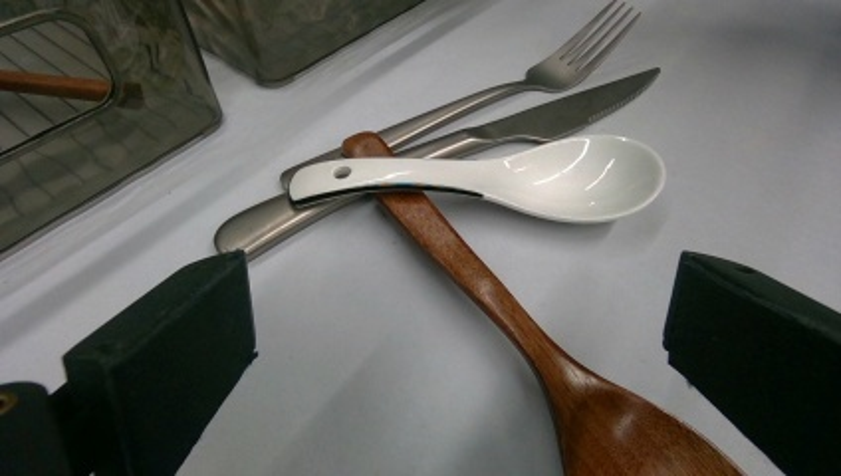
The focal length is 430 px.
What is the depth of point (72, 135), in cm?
13.9
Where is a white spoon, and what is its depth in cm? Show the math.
Position in the image: (586, 179)
Edges: (292, 178), (663, 178)
Apparent size = 663 - 292 = 371 px
True size: about 13.2 cm
Depth = focal length * true size / apparent size = 430 * 13.2 / 371 = 15.3 cm
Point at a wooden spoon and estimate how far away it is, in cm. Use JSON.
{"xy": [619, 437], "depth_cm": 10.5}
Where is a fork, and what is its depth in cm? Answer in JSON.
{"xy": [576, 58], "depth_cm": 22.9}
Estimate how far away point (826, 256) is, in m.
0.162
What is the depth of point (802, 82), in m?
0.232
